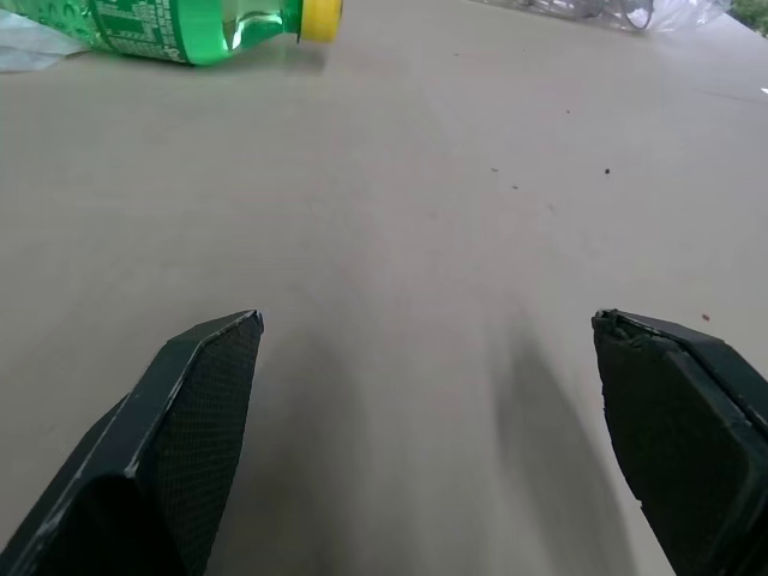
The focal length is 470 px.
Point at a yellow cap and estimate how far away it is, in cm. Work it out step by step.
Location: (327, 18)
Edges: (303, 21), (339, 21)
Size in pixels = 339 - 303 = 36 px
Real size ≈ 1.5 cm
Distance from the camera = focal length × real size / size in pixels = 470 × 1.5 / 36 = 19.6 cm
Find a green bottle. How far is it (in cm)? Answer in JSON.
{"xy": [180, 30], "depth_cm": 17.8}
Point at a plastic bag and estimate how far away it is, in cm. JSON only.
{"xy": [30, 45], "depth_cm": 17.9}
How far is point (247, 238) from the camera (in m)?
0.136
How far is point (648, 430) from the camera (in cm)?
7.7
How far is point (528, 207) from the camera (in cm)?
17.0
